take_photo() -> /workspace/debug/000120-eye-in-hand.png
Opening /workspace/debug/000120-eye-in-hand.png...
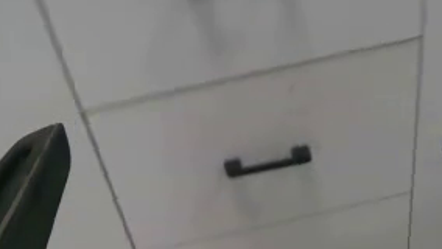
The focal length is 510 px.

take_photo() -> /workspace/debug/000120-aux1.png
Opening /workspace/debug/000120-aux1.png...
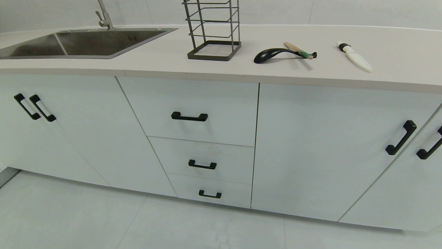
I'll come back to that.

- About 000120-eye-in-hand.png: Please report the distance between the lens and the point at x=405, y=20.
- approx. 0.561 metres
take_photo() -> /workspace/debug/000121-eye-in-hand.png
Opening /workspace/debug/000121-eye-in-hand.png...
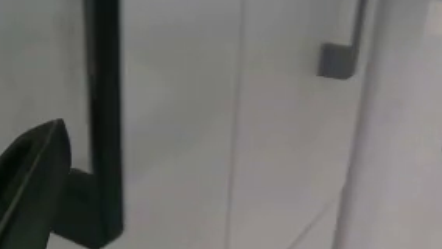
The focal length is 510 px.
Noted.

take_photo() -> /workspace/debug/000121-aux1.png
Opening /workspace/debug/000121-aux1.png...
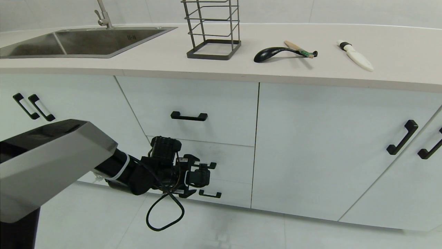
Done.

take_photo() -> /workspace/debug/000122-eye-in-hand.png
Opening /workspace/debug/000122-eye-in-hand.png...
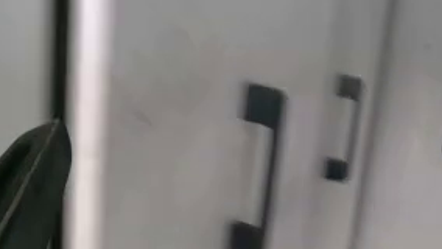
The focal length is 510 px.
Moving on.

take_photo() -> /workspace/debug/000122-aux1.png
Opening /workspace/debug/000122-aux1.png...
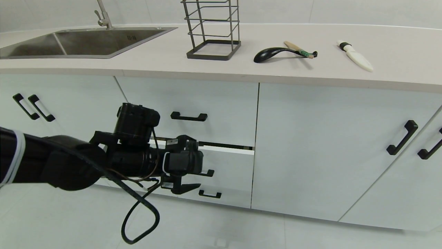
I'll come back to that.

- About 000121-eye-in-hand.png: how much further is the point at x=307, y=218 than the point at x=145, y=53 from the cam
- approx. 0.192 metres
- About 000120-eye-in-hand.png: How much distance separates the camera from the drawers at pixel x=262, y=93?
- approx. 0.576 metres
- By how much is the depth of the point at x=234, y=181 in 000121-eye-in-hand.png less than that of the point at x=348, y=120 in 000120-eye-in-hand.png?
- 0.349 metres
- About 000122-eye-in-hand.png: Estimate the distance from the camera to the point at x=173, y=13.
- approx. 0.275 metres
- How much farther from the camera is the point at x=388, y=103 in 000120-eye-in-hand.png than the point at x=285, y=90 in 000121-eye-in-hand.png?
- 0.325 metres
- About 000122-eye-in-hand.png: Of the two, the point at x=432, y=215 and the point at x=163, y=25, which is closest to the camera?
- the point at x=163, y=25
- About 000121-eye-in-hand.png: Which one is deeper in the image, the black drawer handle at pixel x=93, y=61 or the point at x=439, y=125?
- the point at x=439, y=125
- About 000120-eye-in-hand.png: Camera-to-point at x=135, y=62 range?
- approx. 0.531 metres
